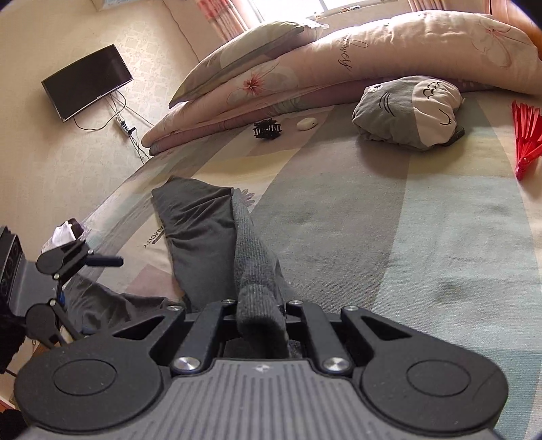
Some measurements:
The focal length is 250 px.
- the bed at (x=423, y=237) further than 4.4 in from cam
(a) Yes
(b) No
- a
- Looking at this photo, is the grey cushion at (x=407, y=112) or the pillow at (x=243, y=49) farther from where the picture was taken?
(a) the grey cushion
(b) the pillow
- b
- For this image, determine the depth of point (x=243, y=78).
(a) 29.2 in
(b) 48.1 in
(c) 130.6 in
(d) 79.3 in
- a
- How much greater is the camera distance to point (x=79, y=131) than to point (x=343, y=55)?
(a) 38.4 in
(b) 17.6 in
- a
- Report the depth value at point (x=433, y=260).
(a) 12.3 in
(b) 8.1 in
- b
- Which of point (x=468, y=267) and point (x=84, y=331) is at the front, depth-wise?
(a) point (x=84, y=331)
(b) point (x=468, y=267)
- b
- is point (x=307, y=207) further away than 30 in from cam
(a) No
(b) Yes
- a
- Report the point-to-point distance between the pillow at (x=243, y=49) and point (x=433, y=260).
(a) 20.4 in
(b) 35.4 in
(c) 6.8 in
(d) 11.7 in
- b
